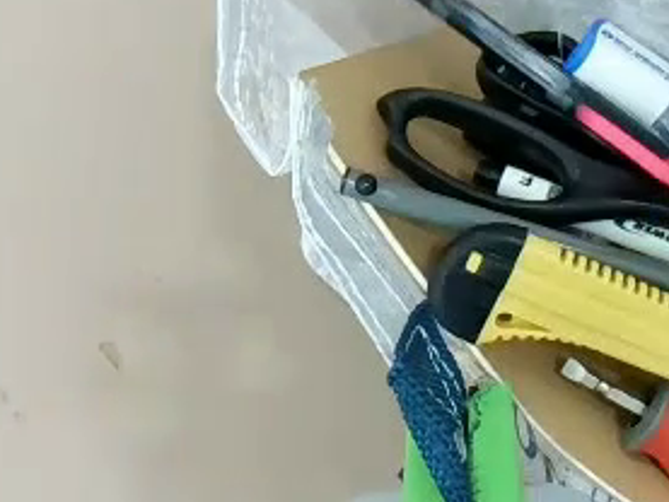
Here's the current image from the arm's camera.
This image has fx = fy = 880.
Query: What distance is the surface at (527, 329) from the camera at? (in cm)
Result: 22.4
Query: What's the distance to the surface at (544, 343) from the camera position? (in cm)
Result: 24.0
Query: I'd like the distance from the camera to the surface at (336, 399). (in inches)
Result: 14.3
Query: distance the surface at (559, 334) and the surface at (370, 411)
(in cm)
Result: 15.3
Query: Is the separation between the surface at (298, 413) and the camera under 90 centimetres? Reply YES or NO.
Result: YES
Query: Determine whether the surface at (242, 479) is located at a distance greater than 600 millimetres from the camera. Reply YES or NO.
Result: NO
